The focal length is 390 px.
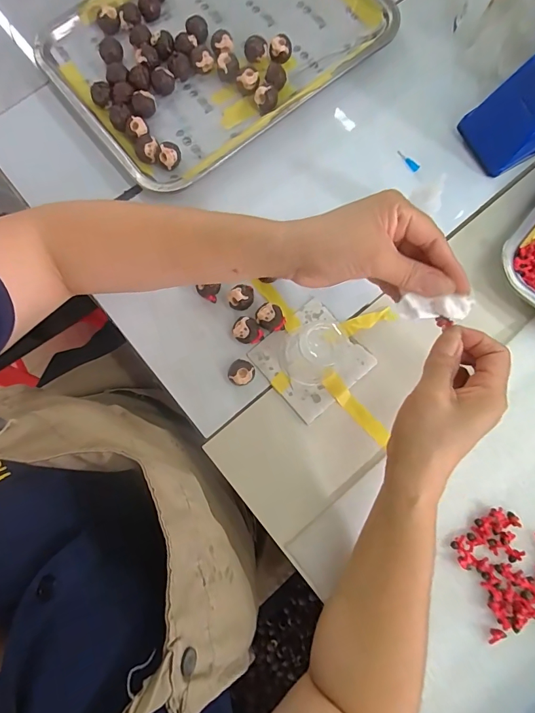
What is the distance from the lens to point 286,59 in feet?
1.430

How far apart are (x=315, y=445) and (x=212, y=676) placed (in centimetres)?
19.0

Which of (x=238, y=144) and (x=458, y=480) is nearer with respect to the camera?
(x=458, y=480)

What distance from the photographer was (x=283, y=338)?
388 millimetres

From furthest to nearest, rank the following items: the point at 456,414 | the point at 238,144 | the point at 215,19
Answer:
the point at 215,19 > the point at 238,144 > the point at 456,414

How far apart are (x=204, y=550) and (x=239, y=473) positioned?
0.109m

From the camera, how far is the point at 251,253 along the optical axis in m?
0.281

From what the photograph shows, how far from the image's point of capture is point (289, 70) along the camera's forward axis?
447 mm

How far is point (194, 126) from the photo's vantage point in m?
0.427

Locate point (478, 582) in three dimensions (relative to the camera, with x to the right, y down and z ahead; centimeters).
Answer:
(18.2, 19.5, 35.4)

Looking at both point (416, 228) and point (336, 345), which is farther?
point (336, 345)

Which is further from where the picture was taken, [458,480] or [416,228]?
[458,480]

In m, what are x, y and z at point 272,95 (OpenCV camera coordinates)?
(0.004, -0.279, 0.417)

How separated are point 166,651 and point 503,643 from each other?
11.88 inches

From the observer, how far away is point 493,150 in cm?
41.3

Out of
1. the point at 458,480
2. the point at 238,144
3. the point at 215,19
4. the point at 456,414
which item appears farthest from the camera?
the point at 215,19

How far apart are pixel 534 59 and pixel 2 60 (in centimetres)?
57.3

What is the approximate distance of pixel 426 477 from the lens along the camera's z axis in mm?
272

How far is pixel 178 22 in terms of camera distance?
0.444 metres

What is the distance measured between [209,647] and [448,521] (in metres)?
0.235

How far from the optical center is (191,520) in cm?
25.8

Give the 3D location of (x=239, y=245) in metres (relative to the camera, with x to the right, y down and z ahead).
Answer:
(-0.020, -0.079, 0.278)

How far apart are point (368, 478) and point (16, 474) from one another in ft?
0.926
